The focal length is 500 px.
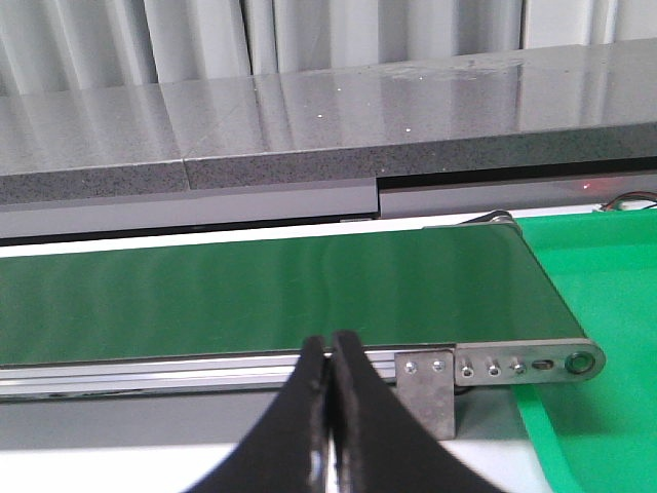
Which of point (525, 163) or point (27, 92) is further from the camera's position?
point (27, 92)

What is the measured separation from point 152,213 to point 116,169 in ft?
0.225

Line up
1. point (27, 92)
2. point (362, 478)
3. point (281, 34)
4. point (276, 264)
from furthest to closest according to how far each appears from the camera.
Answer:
point (27, 92) > point (281, 34) > point (276, 264) > point (362, 478)

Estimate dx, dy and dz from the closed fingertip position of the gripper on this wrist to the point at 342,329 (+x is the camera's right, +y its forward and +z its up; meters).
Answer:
(0.008, 0.202, -0.028)

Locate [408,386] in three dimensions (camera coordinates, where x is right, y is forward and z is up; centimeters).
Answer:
(5.0, 30.4, -9.1)

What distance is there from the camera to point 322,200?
0.622 meters

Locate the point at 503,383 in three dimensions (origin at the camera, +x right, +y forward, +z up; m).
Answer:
(0.103, 0.294, -0.086)

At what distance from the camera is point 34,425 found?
0.369 meters

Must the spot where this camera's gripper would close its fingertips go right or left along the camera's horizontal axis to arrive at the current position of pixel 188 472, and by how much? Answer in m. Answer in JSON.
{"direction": "left", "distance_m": 0.089}

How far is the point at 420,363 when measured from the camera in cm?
29.7

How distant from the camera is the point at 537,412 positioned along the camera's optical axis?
29.6 centimetres

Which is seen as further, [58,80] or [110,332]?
[58,80]

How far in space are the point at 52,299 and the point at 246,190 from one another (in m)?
0.275

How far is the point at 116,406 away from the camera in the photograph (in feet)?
1.242

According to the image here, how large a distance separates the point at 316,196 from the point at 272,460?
55.6 centimetres

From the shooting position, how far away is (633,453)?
0.969ft

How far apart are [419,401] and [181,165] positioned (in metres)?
0.406

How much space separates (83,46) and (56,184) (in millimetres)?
698

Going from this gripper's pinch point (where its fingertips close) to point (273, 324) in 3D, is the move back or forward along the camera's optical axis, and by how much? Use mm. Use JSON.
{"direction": "forward", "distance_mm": 214}

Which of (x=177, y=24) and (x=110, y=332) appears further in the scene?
(x=177, y=24)

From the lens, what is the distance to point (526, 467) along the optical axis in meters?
0.299

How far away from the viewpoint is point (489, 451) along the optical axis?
0.312 m

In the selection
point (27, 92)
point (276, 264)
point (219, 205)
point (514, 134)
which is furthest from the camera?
point (27, 92)

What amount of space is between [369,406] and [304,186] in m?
0.536

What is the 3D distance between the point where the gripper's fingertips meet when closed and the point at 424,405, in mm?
214

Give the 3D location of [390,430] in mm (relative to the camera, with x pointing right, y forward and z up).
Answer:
(10, 75, -29)

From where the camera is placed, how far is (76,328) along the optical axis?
34.9 centimetres
